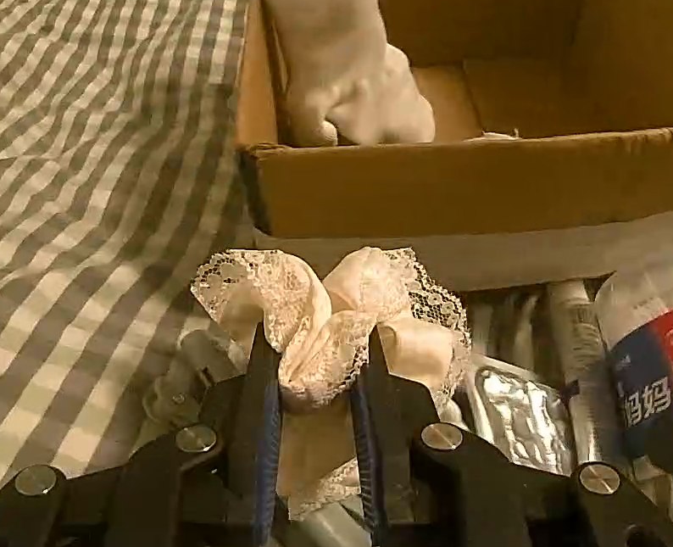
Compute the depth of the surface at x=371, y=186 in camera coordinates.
About 16.3 cm.
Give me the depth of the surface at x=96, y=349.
About 15.8 cm.
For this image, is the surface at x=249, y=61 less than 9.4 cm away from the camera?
No.
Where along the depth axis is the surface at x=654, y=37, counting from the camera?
About 22.6 cm.
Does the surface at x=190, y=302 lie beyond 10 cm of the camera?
Yes.
